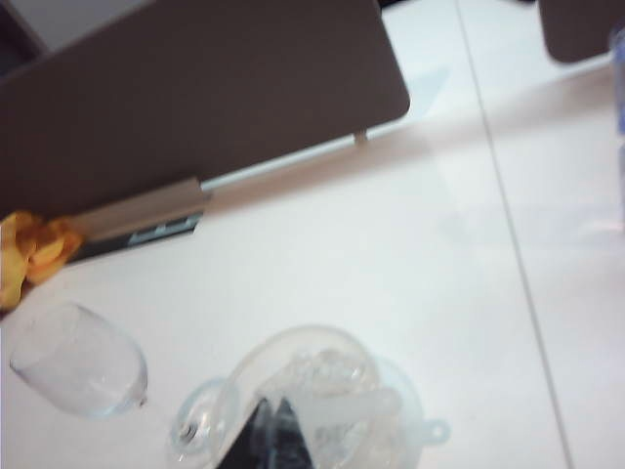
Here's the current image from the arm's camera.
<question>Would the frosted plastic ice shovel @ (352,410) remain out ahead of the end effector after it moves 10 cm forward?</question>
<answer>Yes.</answer>
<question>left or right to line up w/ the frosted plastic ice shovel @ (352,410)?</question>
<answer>Right.</answer>
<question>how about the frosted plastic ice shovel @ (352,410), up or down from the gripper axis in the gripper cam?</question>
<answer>Down.</answer>
